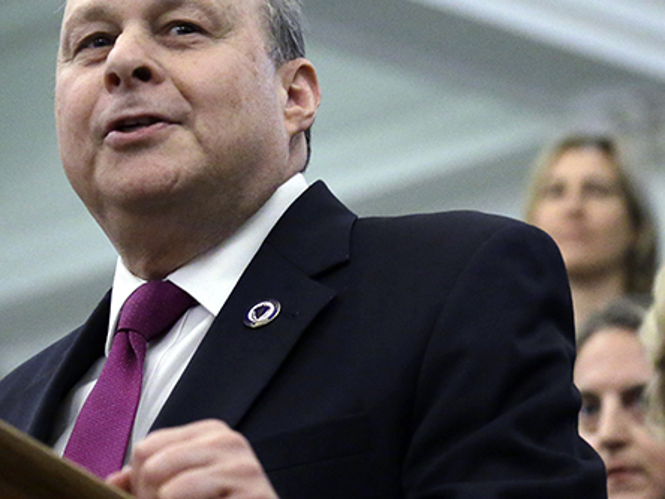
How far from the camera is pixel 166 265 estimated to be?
14.2 feet

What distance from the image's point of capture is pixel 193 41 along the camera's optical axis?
14.3 feet

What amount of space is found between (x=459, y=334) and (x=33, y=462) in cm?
103

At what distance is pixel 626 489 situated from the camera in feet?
24.6

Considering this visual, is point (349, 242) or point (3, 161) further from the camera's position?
point (3, 161)

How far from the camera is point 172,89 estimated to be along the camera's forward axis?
14.0ft

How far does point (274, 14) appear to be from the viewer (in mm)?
4671

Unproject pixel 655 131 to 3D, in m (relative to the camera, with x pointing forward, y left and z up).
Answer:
(16.21, -1.25, 0.46)

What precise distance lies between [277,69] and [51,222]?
18.7 metres

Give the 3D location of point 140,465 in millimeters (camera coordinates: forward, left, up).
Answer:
(3169, 146, -163)

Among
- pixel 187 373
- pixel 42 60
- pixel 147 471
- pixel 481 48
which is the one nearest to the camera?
pixel 147 471

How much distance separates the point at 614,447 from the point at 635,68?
8.79 meters

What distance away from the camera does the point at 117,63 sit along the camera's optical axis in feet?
13.9

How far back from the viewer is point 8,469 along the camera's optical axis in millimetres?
2842

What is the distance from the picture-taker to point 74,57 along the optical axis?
4.47m

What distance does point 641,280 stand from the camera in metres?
9.16

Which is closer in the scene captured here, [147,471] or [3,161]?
[147,471]

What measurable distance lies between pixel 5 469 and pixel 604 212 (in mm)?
6497

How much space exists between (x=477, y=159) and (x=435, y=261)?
16.6 m

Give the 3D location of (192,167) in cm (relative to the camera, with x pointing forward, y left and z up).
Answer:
(419, 14, 8)

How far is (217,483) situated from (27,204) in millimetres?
20018

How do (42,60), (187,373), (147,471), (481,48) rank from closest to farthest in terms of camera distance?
(147,471)
(187,373)
(481,48)
(42,60)

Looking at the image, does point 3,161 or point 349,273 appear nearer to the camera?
point 349,273
